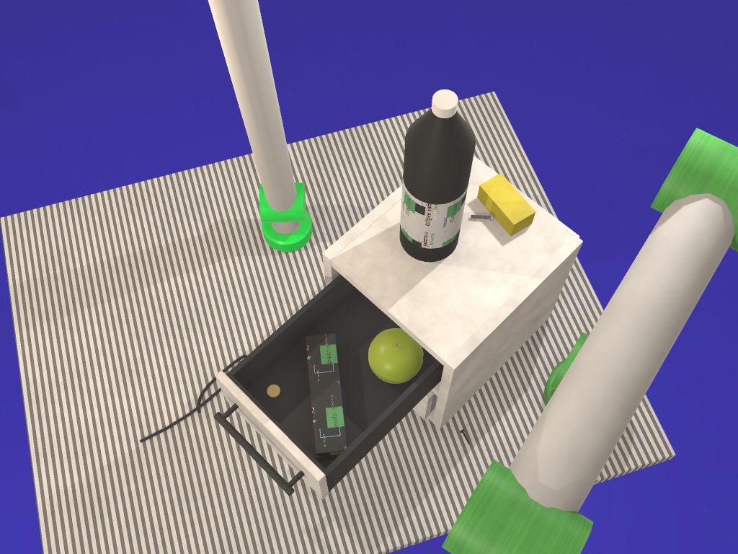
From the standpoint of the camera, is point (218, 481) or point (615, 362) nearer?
point (615, 362)

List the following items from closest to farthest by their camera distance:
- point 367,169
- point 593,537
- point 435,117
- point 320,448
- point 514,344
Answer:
1. point 435,117
2. point 320,448
3. point 514,344
4. point 367,169
5. point 593,537

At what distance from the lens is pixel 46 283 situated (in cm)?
150.7

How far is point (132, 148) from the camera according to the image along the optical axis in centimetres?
250.2

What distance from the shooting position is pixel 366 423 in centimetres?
123.1

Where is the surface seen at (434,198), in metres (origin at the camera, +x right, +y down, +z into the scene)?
(0.084, -0.101, 1.070)

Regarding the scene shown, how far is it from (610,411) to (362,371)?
20.12 inches

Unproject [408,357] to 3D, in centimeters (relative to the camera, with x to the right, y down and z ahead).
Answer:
(5.7, 11.7, 120.5)

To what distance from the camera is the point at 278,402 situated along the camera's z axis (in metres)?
1.248

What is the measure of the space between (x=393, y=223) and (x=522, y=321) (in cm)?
25.4

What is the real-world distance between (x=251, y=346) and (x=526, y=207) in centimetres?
53.9

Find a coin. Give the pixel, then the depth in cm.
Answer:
(273, 390), 125.4 cm

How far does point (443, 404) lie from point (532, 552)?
510 millimetres

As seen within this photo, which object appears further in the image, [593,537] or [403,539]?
[593,537]

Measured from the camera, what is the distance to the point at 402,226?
1.187m

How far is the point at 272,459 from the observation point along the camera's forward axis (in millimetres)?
1354

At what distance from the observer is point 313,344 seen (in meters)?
1.247

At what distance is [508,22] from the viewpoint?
2.737 meters

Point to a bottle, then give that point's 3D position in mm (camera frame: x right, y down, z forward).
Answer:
[435,179], at (83, -121, 1033)
